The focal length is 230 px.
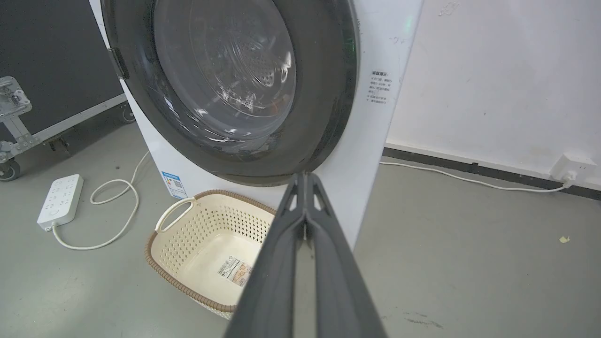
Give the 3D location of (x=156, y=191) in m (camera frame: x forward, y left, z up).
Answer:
(0.842, 0.525, -0.089)

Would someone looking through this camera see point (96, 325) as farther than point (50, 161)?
No

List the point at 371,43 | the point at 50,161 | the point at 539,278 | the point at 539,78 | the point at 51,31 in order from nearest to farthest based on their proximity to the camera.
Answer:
1. the point at 371,43
2. the point at 539,278
3. the point at 539,78
4. the point at 51,31
5. the point at 50,161

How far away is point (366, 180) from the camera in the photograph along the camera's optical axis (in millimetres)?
448

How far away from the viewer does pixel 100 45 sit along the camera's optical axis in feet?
3.242

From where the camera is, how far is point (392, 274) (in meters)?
0.605

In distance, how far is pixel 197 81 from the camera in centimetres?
50.0

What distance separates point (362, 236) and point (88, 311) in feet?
2.393

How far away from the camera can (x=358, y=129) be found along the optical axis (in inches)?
15.38

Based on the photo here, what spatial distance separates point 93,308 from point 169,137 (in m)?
0.453

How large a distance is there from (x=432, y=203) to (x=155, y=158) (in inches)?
35.91

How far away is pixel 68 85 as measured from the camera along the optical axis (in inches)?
35.89

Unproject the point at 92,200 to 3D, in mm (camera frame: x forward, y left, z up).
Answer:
(804, 739, -121)

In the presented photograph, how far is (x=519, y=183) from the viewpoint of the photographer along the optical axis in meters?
0.853

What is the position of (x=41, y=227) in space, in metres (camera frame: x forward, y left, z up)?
(0.691, 0.821, -0.193)

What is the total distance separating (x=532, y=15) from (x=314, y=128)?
75.5 cm

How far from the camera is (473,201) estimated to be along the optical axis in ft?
2.628

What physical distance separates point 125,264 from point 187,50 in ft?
1.912

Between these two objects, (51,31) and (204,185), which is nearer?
(204,185)

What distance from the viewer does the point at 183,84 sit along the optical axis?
500 millimetres

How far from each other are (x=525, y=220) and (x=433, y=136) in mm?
408

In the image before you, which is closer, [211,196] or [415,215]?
[211,196]

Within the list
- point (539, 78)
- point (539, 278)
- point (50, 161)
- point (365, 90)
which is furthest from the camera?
point (50, 161)
